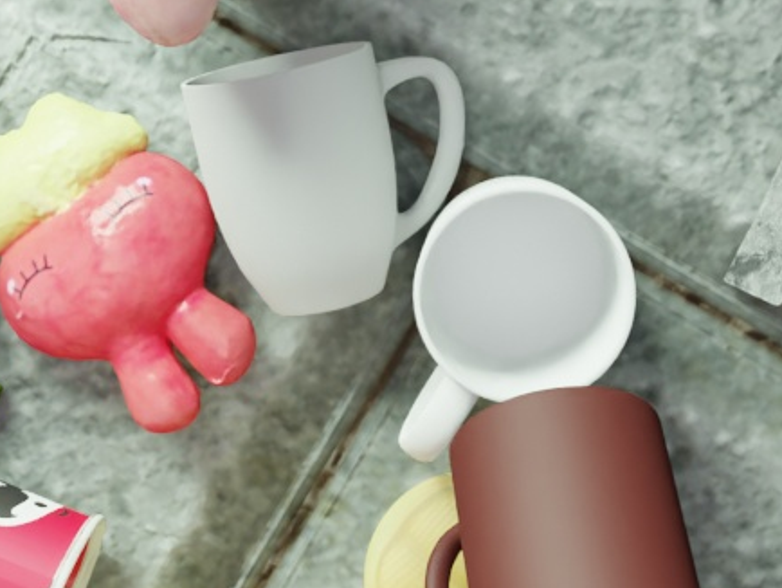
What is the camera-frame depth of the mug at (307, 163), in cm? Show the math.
Edges: (190, 132), (466, 132)
Actual size parallel to the image plane ≈ 10.3 cm
Apparent size = 466 − 190 = 276 px
Focal length ≈ 1650 px
Depth = focal length × actual size ÷ apparent size = 1650 × 10.3 ÷ 276 = 61.6 cm
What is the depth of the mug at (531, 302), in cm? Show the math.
Edges: (447, 205), (445, 452)
Actual size parallel to the image plane ≈ 8.9 cm
Apparent size = √((447 − 445)² + (452 − 205)²) = 247 px
Depth = focal length × actual size ÷ apparent size = 1650 × 8.9 ÷ 247 = 59.5 cm
